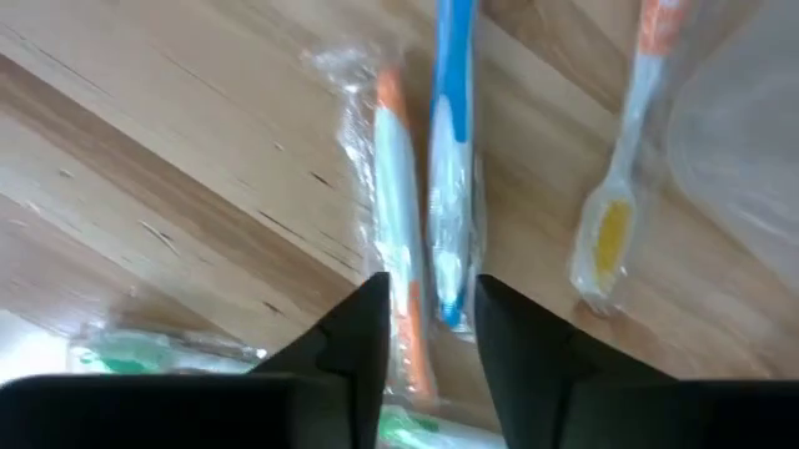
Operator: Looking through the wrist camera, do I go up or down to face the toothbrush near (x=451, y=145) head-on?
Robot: up
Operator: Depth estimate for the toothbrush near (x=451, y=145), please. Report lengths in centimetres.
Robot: 11
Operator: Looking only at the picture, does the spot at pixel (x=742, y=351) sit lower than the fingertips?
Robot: yes
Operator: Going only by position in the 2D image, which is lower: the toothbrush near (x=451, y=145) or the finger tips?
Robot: the finger tips
